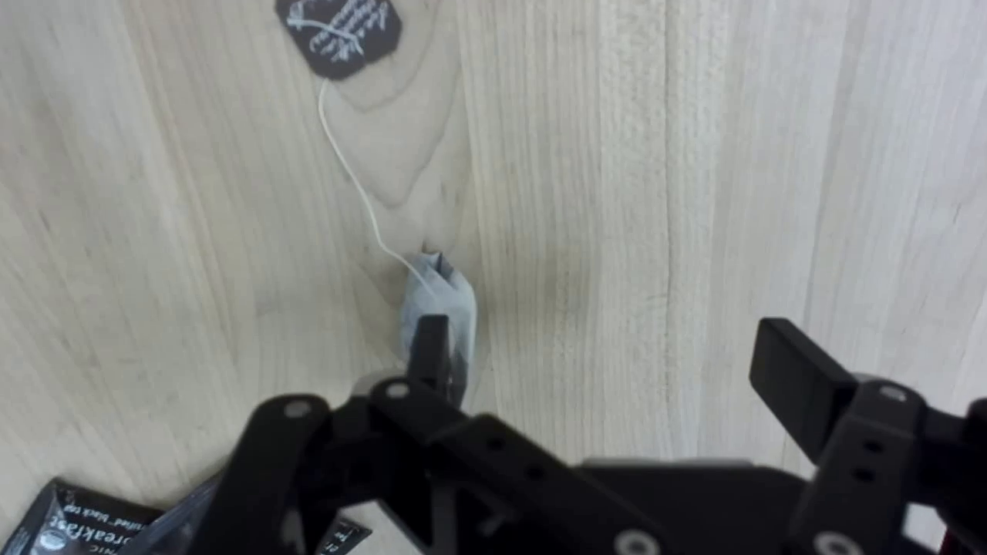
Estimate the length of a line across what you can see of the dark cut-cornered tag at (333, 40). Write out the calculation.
Physical span ~ 2.8 cm
Opposite edges: (294, 40), (399, 40)
Apparent span = 399 - 294 = 105 px
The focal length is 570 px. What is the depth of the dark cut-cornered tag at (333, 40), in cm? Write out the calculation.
Depth = focal length * physical span / apparent span = 570 * 2.8 / 105 = 15.2 cm
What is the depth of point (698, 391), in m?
0.228
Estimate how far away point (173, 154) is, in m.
0.158
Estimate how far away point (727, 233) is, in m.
0.203
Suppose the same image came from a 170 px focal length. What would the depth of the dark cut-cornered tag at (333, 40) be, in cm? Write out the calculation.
Depth = focal length * physical span / apparent span = 170 * 2.8 / 105 = 4.5 cm
